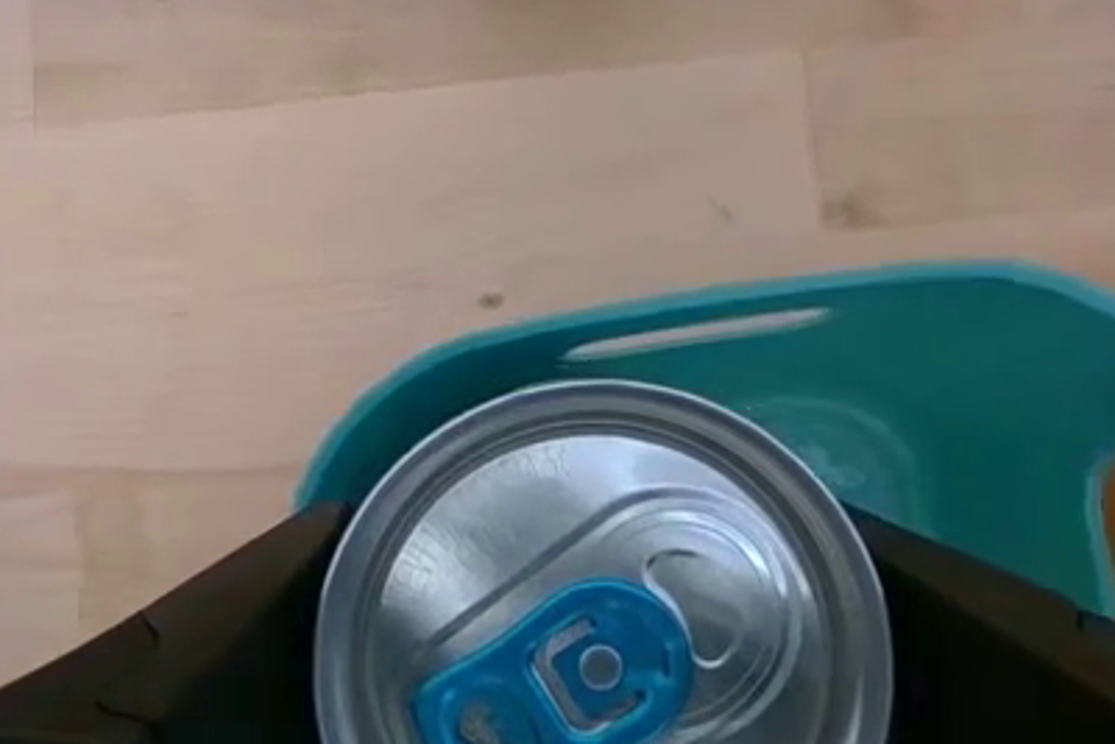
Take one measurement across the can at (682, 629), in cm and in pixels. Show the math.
Actual span ≈ 5.2 cm
Edge pixels: (319, 629), (885, 629)
Span in the image = 885 − 319 = 566 px
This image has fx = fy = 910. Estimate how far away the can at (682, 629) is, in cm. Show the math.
Distance = focal length × actual span / span in the image = 910 × 5.2 / 566 = 8.4 cm
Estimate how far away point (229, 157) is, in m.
0.233
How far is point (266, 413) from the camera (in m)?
0.229
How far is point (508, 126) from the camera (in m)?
0.229
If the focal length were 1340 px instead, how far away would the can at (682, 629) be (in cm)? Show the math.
Distance = focal length × actual span / span in the image = 1340 × 5.2 / 566 = 12.3 cm
